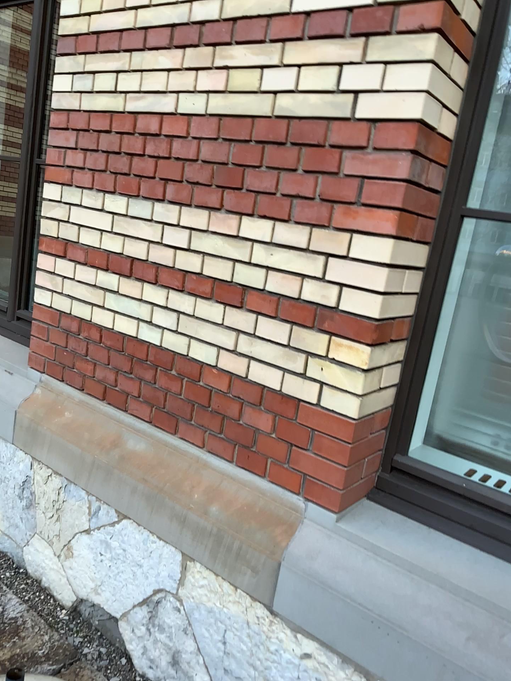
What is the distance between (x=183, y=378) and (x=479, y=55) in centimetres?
130

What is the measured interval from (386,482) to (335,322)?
0.55 metres

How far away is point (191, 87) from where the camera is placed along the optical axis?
1.82 meters

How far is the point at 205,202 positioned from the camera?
181cm

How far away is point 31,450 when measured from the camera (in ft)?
7.72

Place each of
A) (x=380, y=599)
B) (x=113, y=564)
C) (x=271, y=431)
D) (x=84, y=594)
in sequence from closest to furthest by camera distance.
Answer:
(x=380, y=599) → (x=271, y=431) → (x=113, y=564) → (x=84, y=594)

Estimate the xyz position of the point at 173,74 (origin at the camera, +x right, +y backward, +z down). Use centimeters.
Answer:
(-27, -187, -88)

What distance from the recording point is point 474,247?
212 cm

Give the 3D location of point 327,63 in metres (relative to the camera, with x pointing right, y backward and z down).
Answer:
(0.19, -1.51, -0.74)

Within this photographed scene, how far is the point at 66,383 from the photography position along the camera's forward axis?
235 centimetres

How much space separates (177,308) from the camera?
6.30 feet

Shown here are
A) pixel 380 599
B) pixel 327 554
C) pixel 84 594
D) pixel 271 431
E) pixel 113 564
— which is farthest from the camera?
pixel 84 594

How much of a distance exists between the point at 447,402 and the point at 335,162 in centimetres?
114

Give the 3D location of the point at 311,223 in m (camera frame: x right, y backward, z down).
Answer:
(0.16, -1.57, -0.33)

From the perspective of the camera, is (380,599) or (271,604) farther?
(271,604)

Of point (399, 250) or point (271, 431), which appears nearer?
point (399, 250)

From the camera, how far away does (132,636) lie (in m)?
2.04

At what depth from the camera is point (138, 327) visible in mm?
2054

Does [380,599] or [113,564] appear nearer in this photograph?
[380,599]

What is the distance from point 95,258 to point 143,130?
20.4 inches

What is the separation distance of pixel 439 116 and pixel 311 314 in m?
0.62

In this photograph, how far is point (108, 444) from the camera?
6.84 feet

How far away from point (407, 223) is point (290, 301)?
39 cm
